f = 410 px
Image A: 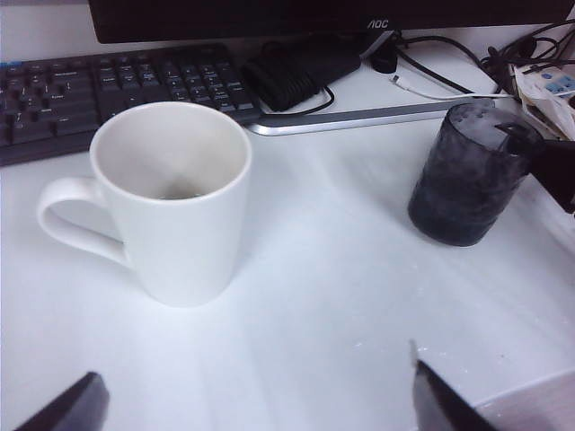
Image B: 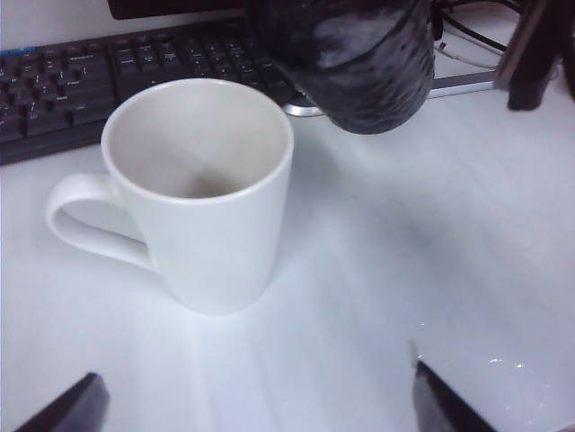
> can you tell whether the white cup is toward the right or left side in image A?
Left
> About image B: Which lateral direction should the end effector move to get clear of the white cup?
Right
